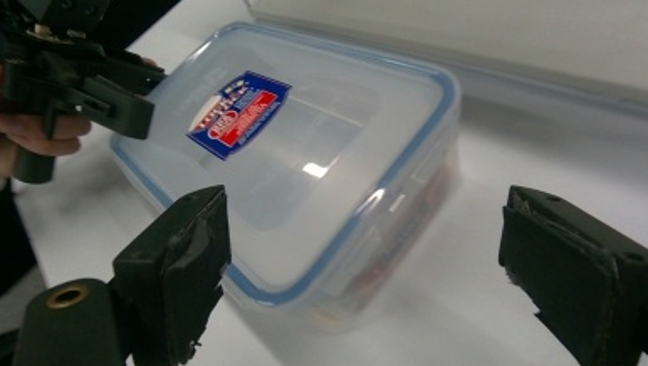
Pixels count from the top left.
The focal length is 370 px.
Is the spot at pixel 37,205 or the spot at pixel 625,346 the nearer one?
spot at pixel 625,346
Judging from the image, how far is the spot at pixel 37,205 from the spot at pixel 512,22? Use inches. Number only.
17.2
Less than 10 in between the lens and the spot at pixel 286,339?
Yes
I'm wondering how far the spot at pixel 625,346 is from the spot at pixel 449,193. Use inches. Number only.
5.5
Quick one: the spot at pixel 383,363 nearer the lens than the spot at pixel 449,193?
Yes
